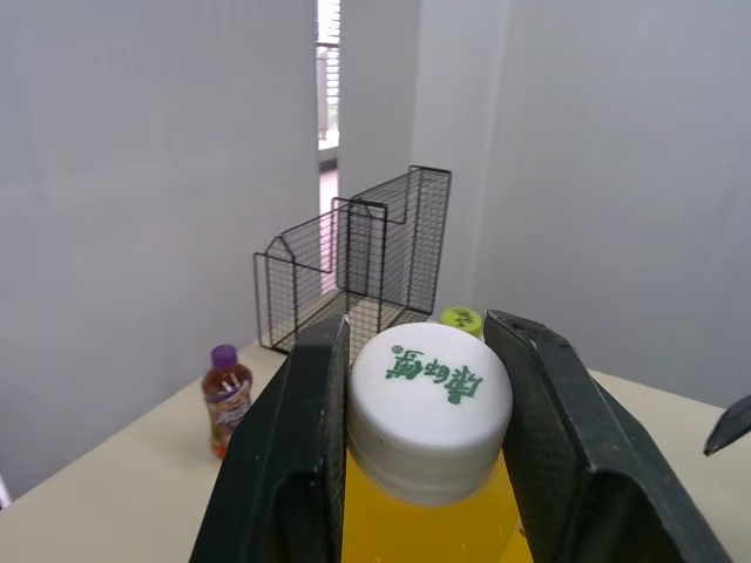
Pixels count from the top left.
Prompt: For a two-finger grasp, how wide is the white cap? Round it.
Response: 0.03 m

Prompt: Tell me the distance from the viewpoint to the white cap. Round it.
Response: 0.08 m

